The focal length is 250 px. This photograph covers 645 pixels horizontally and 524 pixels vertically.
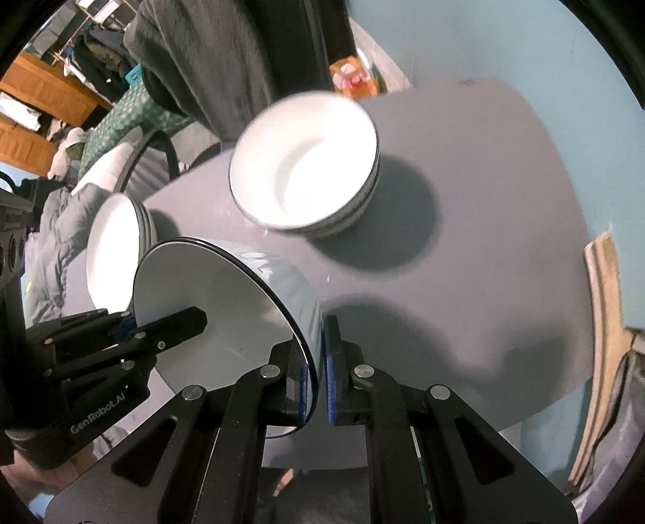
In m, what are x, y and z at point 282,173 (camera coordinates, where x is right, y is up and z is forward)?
(-0.029, 0.083, 0.220)

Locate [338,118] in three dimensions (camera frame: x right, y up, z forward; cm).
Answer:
(1.9, 11.6, 17.6)

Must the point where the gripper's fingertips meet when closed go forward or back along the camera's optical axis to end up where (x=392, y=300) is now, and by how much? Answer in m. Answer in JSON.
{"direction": "forward", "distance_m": 0.078}

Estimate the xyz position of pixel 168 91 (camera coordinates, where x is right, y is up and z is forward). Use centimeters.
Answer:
(-29.8, 35.3, 35.6)

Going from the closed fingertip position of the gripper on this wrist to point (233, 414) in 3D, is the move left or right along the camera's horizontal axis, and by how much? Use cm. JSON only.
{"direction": "left", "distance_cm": 2.3}

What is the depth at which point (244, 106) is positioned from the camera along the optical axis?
0.37 meters

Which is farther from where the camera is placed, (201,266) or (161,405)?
(161,405)

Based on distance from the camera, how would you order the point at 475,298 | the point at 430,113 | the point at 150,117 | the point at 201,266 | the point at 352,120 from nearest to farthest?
the point at 201,266
the point at 352,120
the point at 475,298
the point at 430,113
the point at 150,117

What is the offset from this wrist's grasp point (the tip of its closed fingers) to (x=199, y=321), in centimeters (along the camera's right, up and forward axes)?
(-7.1, 0.1, 1.0)

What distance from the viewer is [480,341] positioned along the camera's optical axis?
18.1cm

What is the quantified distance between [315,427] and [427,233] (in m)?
0.21

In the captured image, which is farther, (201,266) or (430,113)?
(430,113)

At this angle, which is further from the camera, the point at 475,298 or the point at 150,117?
the point at 150,117

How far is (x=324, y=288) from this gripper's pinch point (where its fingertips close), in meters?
0.10

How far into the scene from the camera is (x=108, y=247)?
0.980 feet

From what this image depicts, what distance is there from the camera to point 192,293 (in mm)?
137

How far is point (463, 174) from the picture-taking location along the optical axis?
7.85 inches

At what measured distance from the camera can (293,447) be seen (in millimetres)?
212

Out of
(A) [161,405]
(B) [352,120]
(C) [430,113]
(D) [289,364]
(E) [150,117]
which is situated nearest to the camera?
(D) [289,364]

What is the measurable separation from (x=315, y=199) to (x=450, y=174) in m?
0.13

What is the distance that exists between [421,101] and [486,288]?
0.682 ft

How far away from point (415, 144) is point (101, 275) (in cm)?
46.8

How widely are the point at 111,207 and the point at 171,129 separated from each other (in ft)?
4.30

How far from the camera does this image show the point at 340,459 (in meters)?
0.20

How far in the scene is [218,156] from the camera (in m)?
0.28

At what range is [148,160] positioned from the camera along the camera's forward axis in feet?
3.17
